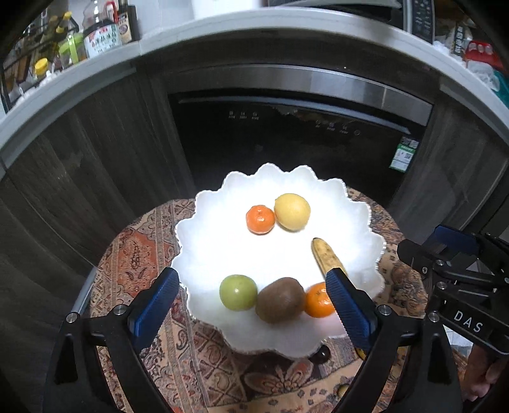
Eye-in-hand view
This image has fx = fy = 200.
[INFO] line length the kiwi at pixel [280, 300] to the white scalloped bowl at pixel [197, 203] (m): 0.185
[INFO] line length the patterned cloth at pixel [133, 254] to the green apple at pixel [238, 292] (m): 0.225
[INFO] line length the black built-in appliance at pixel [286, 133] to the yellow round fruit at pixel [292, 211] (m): 0.207
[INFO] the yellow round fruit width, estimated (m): 0.057
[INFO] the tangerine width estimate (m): 0.046
